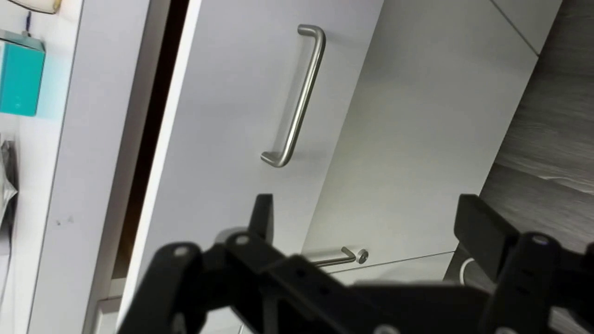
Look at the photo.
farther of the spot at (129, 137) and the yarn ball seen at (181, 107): No yarn ball in this image.
